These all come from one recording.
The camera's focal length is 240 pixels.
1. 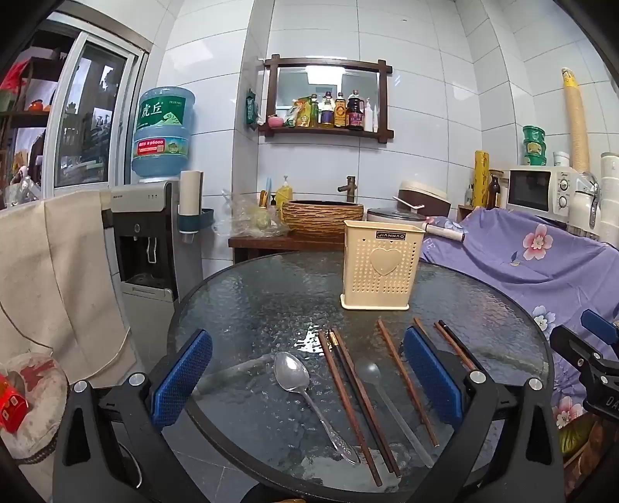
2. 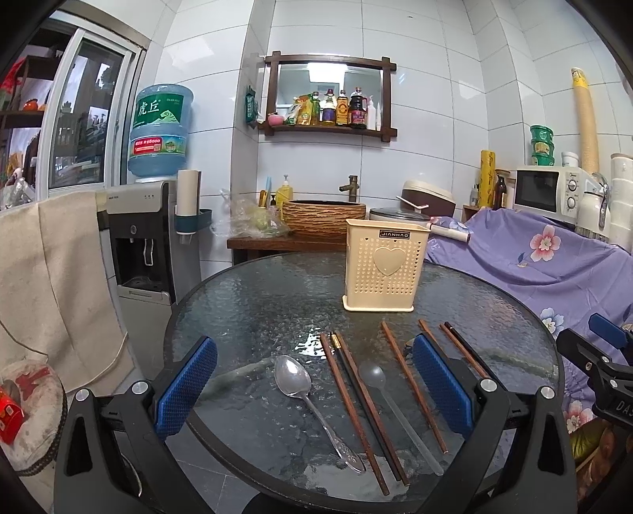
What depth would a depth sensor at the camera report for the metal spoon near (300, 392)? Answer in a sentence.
In camera coordinates, the metal spoon near (300, 392) has a depth of 23.5 cm.
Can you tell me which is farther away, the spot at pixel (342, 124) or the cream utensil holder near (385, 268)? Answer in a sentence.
Of the spot at pixel (342, 124) and the cream utensil holder near (385, 268), the one farther from the camera is the spot at pixel (342, 124).
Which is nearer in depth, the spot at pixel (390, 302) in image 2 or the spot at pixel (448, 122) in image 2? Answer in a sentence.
The nearer to the camera, of the spot at pixel (390, 302) in image 2 and the spot at pixel (448, 122) in image 2, is the spot at pixel (390, 302) in image 2.
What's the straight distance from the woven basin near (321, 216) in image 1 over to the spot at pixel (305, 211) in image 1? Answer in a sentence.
The woven basin near (321, 216) in image 1 and the spot at pixel (305, 211) in image 1 sit about 7.1 cm from each other.
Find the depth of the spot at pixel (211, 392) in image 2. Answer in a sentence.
From the lens, the spot at pixel (211, 392) in image 2 is about 22.7 cm away.
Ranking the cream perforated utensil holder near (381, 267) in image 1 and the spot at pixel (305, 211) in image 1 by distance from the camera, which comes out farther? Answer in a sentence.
Between the cream perforated utensil holder near (381, 267) in image 1 and the spot at pixel (305, 211) in image 1, the greater distance from the camera belongs to the spot at pixel (305, 211) in image 1.
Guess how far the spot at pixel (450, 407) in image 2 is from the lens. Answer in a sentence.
The range from the camera to the spot at pixel (450, 407) in image 2 is 6.8 cm.
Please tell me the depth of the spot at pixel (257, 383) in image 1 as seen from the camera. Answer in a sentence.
The depth at the spot at pixel (257, 383) in image 1 is 24.9 cm.
